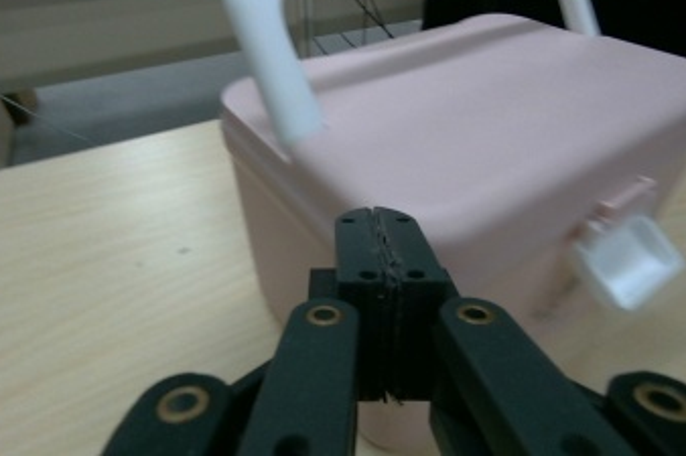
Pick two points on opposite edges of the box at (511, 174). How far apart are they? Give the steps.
Physical span ≈ 22.3 cm
Opposite edges: (233, 156), (673, 185)
Apparent span = √((673 − 233)² + (185 − 156)²) = 441 px
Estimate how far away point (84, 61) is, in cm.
138.7
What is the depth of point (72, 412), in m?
0.239
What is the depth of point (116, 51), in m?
1.413
